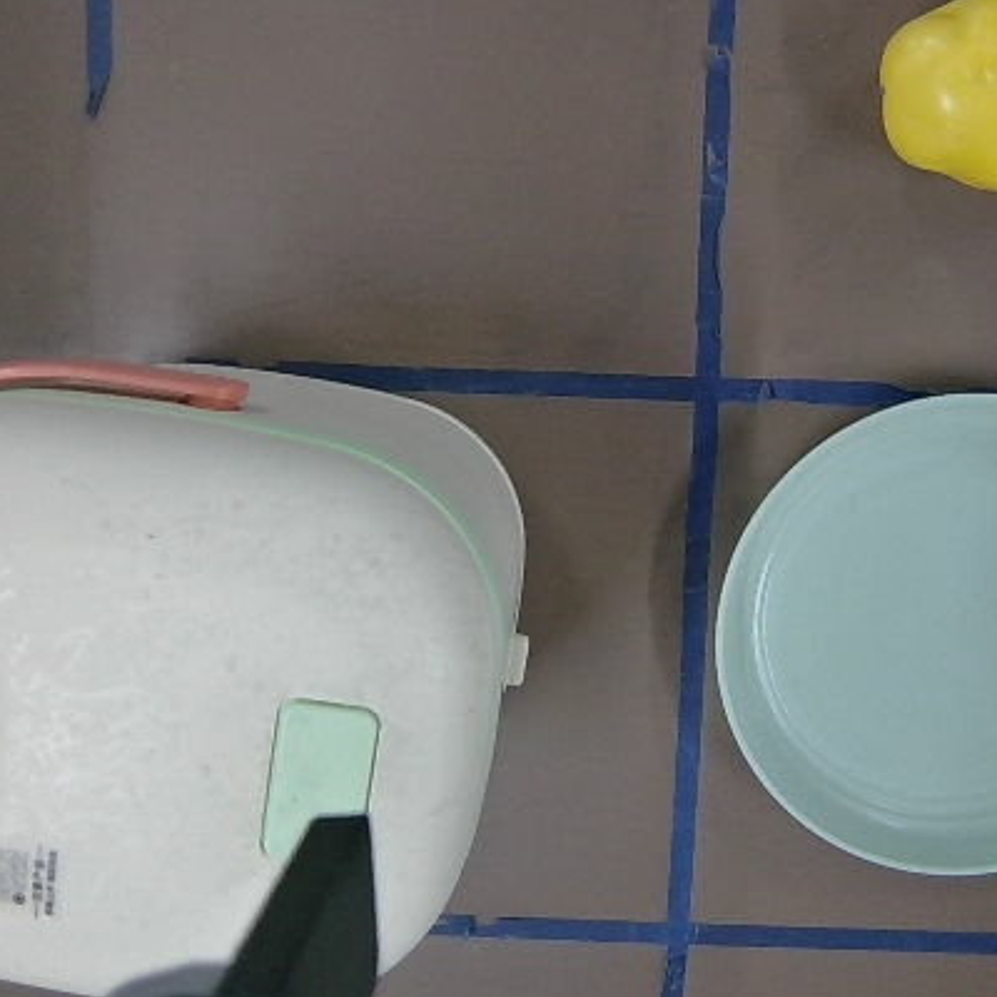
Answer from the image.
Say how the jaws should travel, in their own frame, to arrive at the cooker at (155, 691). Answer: left: 0.135m, then down: 0.025m, then forward: 0.134m
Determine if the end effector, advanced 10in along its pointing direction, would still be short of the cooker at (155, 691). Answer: no
